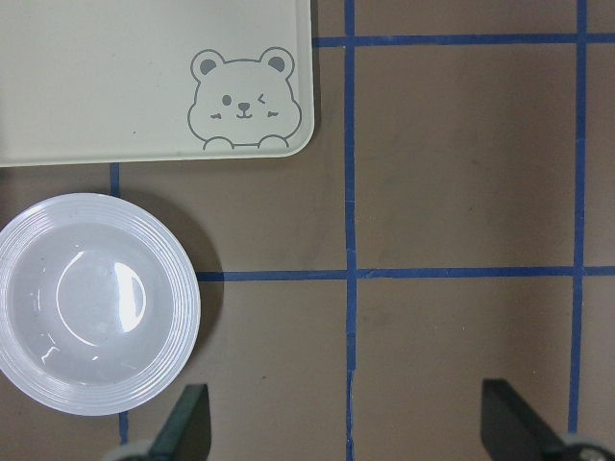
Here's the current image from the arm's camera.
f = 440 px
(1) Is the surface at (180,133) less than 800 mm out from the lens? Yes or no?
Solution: yes
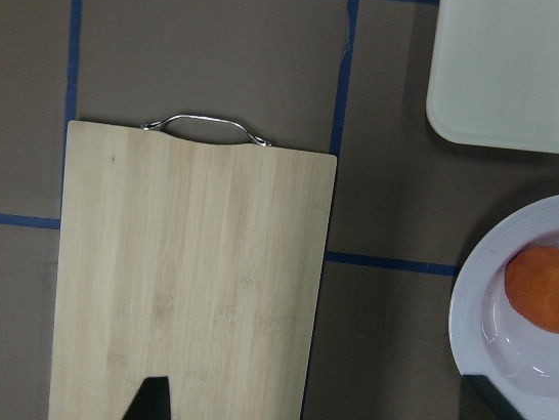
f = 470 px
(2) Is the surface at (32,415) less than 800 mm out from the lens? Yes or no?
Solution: yes
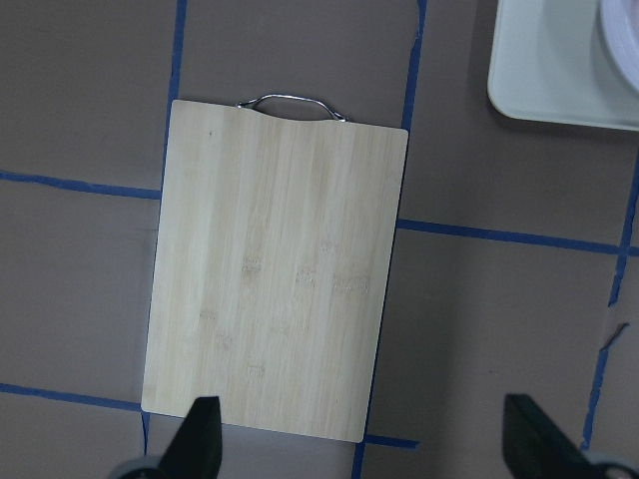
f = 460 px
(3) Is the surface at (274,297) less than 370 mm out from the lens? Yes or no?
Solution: no
